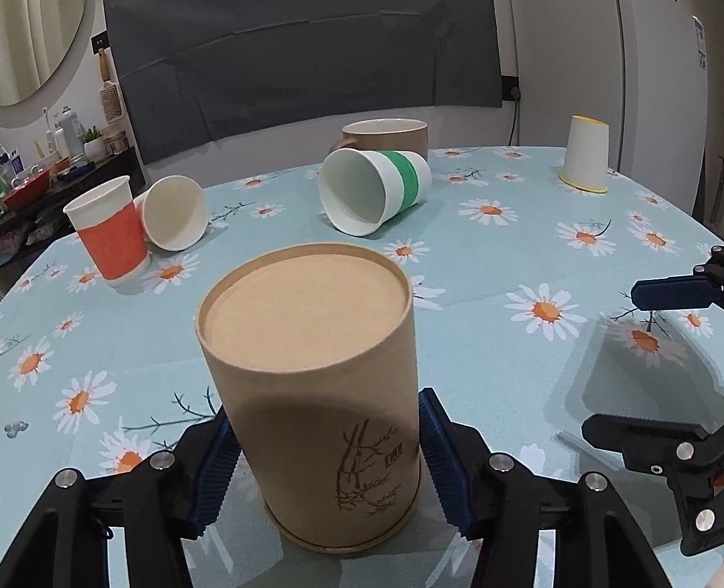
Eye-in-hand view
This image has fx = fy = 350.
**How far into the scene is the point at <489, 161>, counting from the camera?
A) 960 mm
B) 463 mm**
B

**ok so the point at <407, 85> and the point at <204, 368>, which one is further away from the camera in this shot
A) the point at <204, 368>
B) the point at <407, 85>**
B

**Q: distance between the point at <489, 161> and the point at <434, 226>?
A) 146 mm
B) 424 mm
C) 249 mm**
C

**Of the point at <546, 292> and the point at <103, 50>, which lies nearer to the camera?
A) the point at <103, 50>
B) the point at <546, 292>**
B

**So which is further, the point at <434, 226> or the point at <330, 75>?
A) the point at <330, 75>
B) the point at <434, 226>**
A

